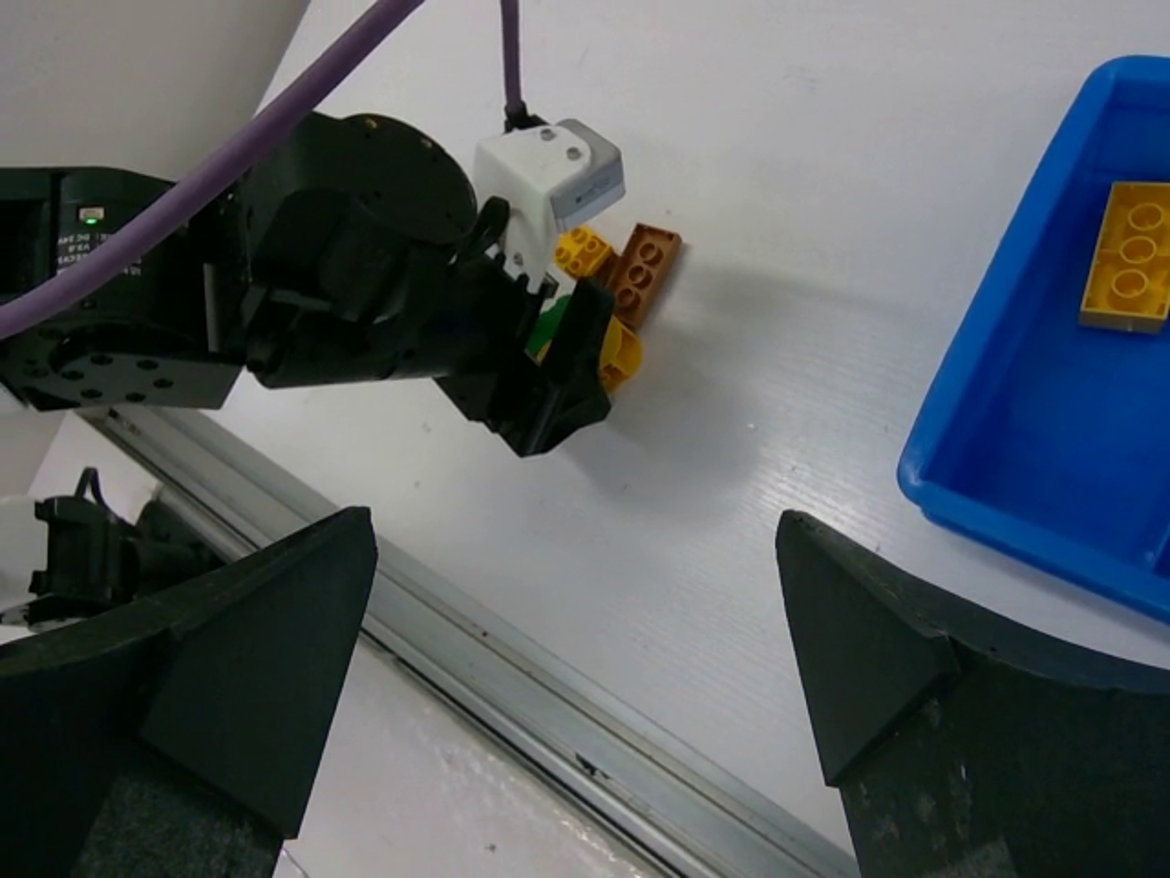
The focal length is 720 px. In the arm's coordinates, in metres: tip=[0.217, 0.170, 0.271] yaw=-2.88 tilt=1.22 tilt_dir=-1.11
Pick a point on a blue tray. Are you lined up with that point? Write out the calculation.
Blue tray: pixel (1037, 447)
Going straight down, the gripper lands at: (823, 602)
Error right in the picture ≈ 0.104 m
Error up in the picture ≈ 0.068 m
Picture right, in the arm's axes = (cos(yaw), sin(yaw)) = (cos(-2.88), sin(-2.88)) = (-0.966, -0.259)
Picture up, in the arm's axes = (-sin(yaw), cos(yaw)) = (0.259, -0.966)
Move = error right × picture right + error up × picture up = 0.104 × (-0.966, -0.259) + 0.068 × (0.259, -0.966) = (-0.083, -0.093) m
New position = tip + move = (0.217, 0.170) + (-0.083, -0.093) = (0.134, 0.077) m
Distance to move = √((-0.083)² + (-0.093)²) = 0.125 m
Lined up (within 0.02 m)? 0.125 ≥ 0.02, so no
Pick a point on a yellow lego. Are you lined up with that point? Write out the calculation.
Yellow lego: pixel (1127, 291)
Going straight down, the gripper lands at: (823, 602)
Error right in the picture ≈ 0.149 m
Error up in the picture ≈ 0.132 m
Picture right, in the arm's axes = (cos(yaw), sin(yaw)) = (cos(-2.88), sin(-2.88)) = (-0.966, -0.259)
Picture up, in the arm's axes = (-sin(yaw), cos(yaw)) = (0.259, -0.966)
Move = error right × picture right + error up × picture up = 0.149 × (-0.966, -0.259) + 0.132 × (0.259, -0.966) = (-0.110, -0.166) m
New position = tip + move = (0.217, 0.170) + (-0.110, -0.166) = (0.107, 0.004) m
Distance to move = √((-0.110)² + (-0.166)²) = 0.199 m
Lined up (within 0.02 m)? 0.199 ≥ 0.02, so no
